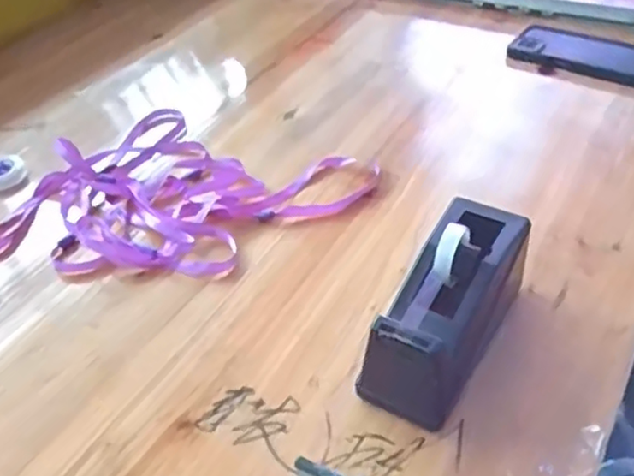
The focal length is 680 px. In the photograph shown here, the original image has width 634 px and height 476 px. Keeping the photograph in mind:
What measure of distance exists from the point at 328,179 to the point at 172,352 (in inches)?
8.96

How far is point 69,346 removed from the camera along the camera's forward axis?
1.672ft

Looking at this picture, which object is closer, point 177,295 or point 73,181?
point 177,295

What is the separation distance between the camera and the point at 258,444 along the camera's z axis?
1.378ft

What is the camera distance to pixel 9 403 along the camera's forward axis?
1.595ft

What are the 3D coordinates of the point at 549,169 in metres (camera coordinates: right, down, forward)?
(0.215, -0.063, 0.625)

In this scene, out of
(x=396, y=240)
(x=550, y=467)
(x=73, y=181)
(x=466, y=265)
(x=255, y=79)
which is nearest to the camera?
(x=550, y=467)

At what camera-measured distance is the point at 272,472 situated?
0.40 meters

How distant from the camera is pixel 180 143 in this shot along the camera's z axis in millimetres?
692

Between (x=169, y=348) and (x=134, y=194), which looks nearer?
(x=169, y=348)

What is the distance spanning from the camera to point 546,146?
65.8 cm

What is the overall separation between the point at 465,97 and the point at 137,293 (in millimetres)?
412

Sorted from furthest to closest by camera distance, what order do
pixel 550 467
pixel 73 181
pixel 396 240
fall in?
pixel 73 181 > pixel 396 240 > pixel 550 467

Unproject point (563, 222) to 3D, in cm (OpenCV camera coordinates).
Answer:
(20.6, -1.3, 56.4)

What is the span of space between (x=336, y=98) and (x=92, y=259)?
0.33 metres

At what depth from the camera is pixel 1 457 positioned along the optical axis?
1.412ft

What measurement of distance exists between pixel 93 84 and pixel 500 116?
0.47 metres

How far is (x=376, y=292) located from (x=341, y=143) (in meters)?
0.21

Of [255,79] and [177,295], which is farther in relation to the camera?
[255,79]

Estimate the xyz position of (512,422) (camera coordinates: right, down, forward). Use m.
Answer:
(0.122, 0.116, 0.425)

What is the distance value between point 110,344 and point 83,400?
51mm

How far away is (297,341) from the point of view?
48.4 centimetres

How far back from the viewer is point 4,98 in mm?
772
